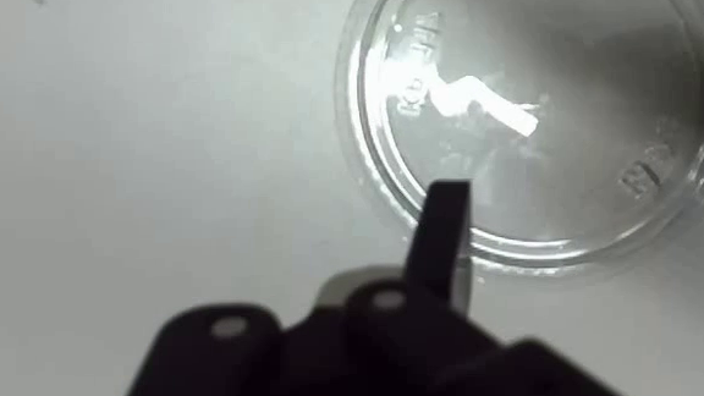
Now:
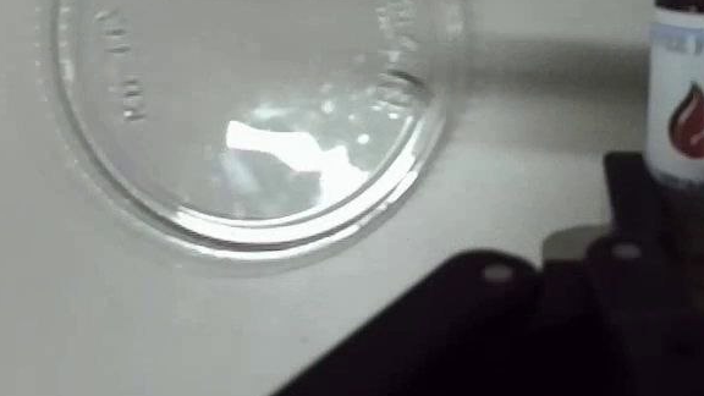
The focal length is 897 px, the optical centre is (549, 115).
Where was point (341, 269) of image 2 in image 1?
[528, 295]
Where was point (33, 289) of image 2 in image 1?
[270, 204]
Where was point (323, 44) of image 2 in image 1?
[597, 118]
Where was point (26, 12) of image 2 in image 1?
out of view
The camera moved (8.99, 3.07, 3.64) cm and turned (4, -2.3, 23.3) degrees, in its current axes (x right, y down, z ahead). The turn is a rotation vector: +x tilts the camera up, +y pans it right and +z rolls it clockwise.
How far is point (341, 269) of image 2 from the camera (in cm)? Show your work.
Same point in image 1: (528, 295)
Lens distortion: small
Corrected for the turn = (528, 295) rotated by (-4, 2.3, -23.3) degrees = (650, 346)
Parallax in x = 650 − 341 = 309 px
Pixels from centre = 650 − 549 = 101 px
Depth = (focal length × move right − pixels from centre × move ahead) / parallax = (897 × 8.99 − 101 × 3.64) / 309 = (8064.03 − 367.64) / 309 = 7696.39 / 309 = 24.9 cm
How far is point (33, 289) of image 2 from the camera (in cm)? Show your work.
Same point in image 1: (270, 204)
Lens distortion: small
Corrected for the turn = (270, 204) rotated by (-4, 2.3, -23.3) degrees = (375, 362)
Parallax in x = 375 − 33 = 342 px
Pixels from centre = 375 − 549 = -174 px
Depth = (focal length × move right − pixels from centre × move ahead) / parallax = (897 × 8.99 − (-174) × 3.64) / 342 = (8064.03 − (-633.36)) / 342 = 8697.39 / 342 = 25.4 cm
